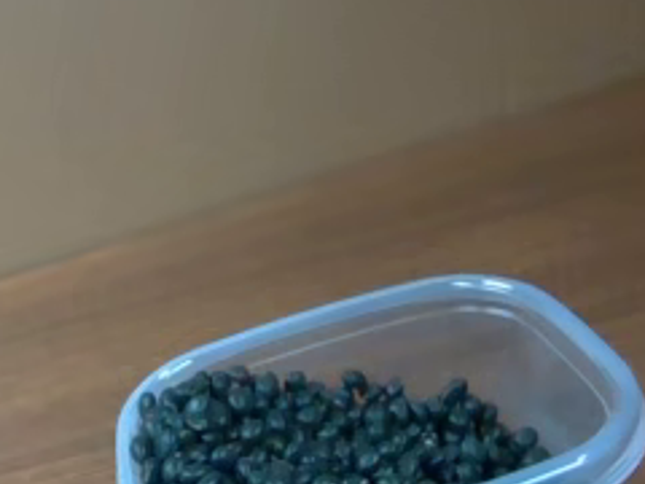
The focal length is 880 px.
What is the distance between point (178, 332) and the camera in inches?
19.64

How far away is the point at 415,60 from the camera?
0.626m

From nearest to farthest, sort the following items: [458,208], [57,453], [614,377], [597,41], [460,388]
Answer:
[614,377], [460,388], [57,453], [458,208], [597,41]

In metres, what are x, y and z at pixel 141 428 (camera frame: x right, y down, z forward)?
(-0.065, 0.067, 0.306)

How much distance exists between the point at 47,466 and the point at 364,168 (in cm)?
32.7

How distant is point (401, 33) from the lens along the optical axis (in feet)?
2.017

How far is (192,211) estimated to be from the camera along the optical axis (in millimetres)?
634

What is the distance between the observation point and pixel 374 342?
34.8 centimetres

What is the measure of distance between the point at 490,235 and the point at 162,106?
0.749 feet

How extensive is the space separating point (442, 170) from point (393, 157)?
0.046 m

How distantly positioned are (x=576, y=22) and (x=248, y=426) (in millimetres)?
443

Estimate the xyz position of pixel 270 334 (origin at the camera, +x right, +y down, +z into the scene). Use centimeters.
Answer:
(-2.1, 3.6, 34.1)

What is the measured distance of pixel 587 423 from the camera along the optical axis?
0.994ft

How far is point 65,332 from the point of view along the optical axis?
1.721ft

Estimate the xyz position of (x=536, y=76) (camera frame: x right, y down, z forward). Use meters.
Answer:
(0.141, -0.114, 0.656)

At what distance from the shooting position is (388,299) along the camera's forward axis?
34.7cm

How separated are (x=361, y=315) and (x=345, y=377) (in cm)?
2.4

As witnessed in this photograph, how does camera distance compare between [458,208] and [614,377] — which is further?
[458,208]

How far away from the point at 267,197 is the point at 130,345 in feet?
0.591

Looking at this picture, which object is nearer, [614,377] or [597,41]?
[614,377]

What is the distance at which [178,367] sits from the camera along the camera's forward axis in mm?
331

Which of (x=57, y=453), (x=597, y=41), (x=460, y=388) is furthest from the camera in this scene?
(x=597, y=41)

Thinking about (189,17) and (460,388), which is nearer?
(460,388)
